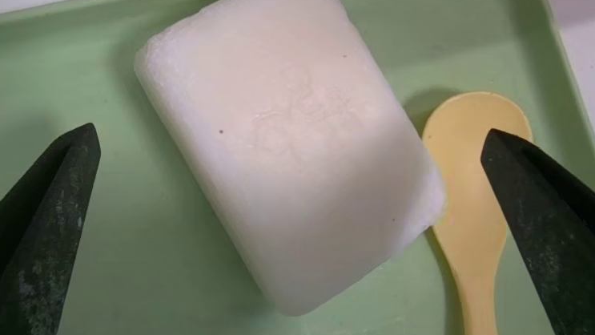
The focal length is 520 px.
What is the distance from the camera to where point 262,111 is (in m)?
0.137

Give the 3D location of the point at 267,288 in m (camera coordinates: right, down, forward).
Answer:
(-0.009, 0.033, 0.141)

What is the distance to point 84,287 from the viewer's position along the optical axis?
0.144 metres

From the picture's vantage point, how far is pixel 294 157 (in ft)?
0.455

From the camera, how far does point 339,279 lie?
141mm

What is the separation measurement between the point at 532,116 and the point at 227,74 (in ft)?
0.391

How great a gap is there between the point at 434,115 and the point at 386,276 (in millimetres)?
55

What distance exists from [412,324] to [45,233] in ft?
0.414

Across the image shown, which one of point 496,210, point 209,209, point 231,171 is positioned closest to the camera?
point 231,171

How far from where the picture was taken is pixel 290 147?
5.46 inches

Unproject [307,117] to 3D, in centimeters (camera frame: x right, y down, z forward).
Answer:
(0.2, -1.4, 14.1)

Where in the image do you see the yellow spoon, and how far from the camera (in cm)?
[478,203], 17.6 cm

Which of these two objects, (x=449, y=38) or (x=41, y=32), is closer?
(x=41, y=32)

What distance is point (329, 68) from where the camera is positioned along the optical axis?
144 mm

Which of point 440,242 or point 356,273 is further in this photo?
point 440,242

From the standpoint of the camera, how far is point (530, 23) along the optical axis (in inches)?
7.55

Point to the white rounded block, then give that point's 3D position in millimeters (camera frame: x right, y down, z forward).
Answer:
[291,139], at (-2, -8, 139)

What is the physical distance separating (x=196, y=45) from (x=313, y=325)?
9.2cm

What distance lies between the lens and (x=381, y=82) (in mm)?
149
